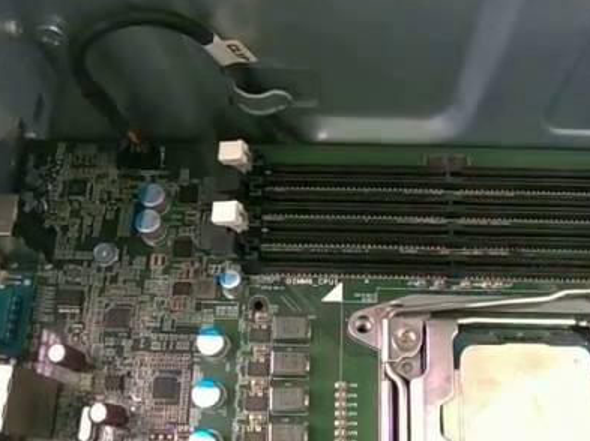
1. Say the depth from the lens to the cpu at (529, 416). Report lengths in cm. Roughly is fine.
16 centimeters
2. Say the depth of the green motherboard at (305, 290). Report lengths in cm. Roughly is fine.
18 centimeters
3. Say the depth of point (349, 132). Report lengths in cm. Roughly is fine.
20 centimeters
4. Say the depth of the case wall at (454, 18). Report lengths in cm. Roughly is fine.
15 centimeters
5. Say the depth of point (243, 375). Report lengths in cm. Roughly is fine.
17 centimeters
